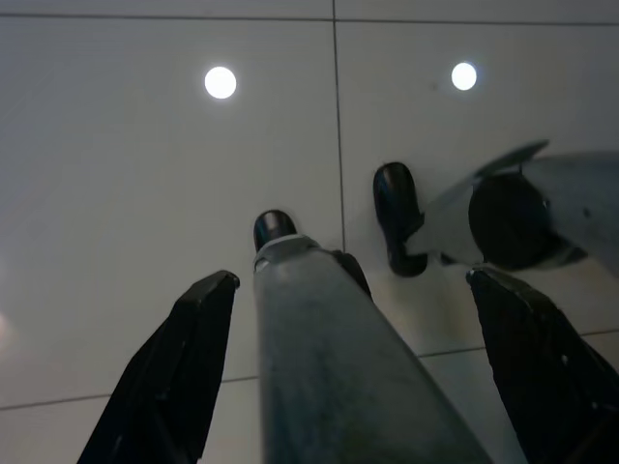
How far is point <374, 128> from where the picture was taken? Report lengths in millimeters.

625mm

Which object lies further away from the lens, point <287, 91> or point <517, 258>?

Point <287, 91>

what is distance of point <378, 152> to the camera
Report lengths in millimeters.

630mm

